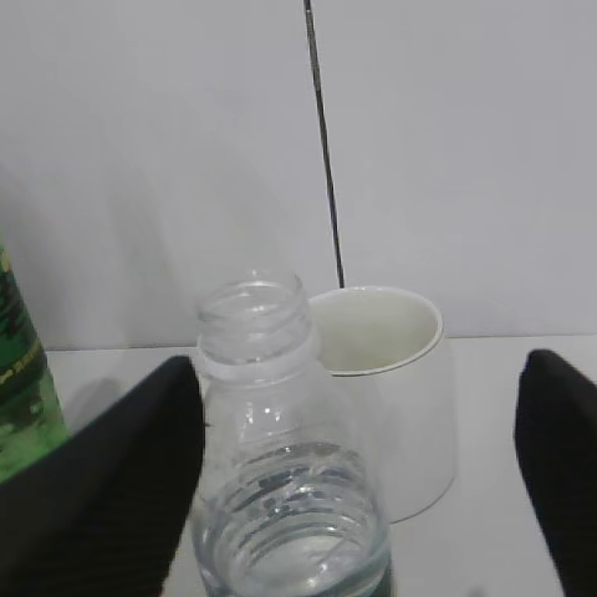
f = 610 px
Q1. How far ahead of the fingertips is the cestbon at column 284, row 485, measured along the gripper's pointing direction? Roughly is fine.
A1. 3cm

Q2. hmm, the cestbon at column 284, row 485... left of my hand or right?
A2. left

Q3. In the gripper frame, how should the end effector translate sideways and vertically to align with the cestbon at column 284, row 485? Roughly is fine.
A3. left 2cm; down 5cm

